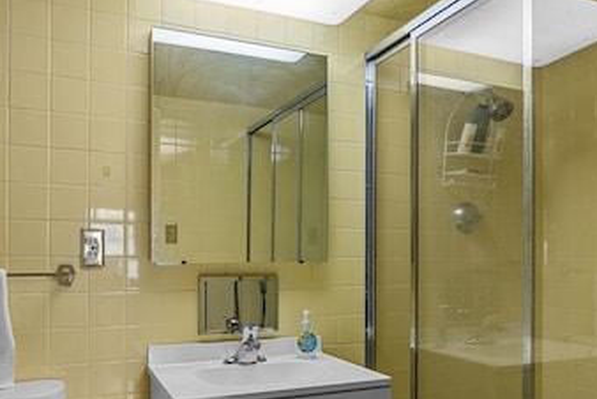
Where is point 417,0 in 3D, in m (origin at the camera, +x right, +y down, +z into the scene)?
(0.44, -0.73, 2.08)

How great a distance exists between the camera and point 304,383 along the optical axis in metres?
1.43

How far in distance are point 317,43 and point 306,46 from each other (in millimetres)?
48

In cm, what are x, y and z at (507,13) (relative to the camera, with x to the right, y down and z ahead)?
(61, -53, 162)

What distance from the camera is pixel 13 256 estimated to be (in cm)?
156

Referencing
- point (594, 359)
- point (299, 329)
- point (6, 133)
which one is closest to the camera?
point (594, 359)

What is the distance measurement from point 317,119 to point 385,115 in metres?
0.29

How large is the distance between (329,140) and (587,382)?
1.19 m

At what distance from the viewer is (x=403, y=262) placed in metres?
1.99

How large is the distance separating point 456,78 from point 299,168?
61 cm

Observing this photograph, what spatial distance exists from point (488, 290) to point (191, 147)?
3.47ft

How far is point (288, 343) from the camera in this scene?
1881mm

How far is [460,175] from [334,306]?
67 cm

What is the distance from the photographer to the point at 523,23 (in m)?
1.57

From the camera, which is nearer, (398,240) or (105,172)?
(105,172)

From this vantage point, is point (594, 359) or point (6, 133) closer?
point (594, 359)

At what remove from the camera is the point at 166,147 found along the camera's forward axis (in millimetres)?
1759

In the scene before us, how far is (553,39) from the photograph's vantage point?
1.49m

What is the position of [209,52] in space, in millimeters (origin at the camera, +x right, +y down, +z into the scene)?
(-303, -489, 1860)

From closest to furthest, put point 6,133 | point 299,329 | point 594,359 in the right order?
point 594,359 < point 6,133 < point 299,329

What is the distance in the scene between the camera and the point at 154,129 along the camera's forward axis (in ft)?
5.76

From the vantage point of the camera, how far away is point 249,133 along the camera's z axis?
1.88 meters

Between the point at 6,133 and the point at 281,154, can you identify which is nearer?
the point at 6,133
